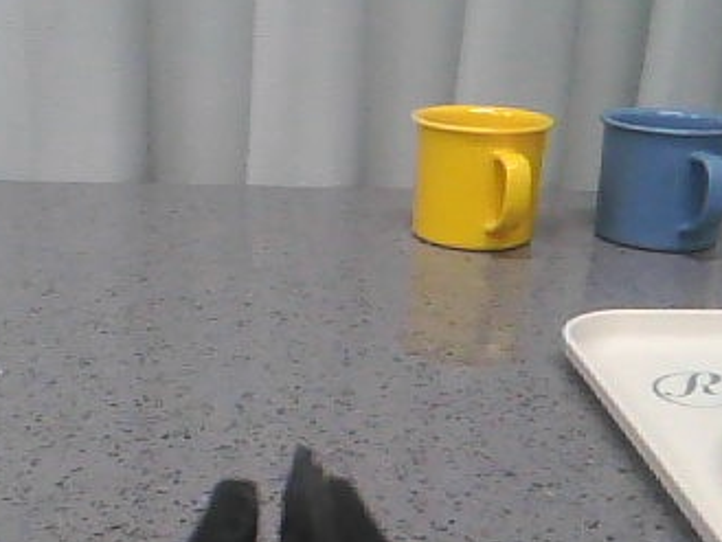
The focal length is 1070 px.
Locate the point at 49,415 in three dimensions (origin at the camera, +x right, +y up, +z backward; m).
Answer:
(-0.109, -0.051, -0.369)

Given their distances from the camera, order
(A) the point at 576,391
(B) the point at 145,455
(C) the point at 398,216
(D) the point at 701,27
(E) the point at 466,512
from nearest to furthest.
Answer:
1. (E) the point at 466,512
2. (B) the point at 145,455
3. (A) the point at 576,391
4. (C) the point at 398,216
5. (D) the point at 701,27

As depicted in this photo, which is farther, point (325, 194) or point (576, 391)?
point (325, 194)

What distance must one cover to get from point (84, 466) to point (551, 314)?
0.241 m

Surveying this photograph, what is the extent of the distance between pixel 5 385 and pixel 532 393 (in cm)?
19.6

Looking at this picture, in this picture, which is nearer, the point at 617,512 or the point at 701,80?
the point at 617,512

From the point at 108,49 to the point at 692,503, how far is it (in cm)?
49.5

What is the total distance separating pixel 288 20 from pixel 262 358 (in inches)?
12.96

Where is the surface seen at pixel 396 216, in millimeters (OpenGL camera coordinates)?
(21, 34, -665)

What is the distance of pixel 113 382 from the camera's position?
1.309 ft

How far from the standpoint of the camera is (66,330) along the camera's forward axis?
45.0 centimetres

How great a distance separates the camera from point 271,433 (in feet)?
1.187

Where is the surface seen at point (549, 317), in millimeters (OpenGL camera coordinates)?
(85, -21, -491)

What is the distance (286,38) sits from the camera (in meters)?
0.695

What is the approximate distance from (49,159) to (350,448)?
1.380 feet

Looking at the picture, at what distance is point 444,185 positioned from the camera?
1.921ft

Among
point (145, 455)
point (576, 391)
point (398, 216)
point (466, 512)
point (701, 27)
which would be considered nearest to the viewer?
point (466, 512)

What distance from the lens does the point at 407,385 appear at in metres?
0.409

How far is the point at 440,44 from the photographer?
28.27 inches

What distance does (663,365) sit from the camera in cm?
43.5

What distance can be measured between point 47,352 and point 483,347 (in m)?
0.179

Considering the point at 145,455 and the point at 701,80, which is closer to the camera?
the point at 145,455

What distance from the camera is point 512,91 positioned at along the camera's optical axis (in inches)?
28.35
